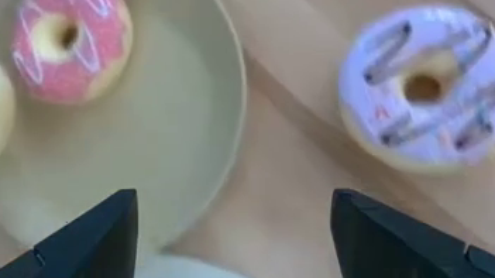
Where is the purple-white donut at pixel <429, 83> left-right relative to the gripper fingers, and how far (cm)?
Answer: 10.5 cm to the right
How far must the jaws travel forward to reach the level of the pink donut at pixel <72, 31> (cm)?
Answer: about 19.1 cm
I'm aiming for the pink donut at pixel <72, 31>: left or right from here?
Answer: left
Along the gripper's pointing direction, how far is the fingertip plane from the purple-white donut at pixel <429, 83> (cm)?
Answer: about 13.0 cm
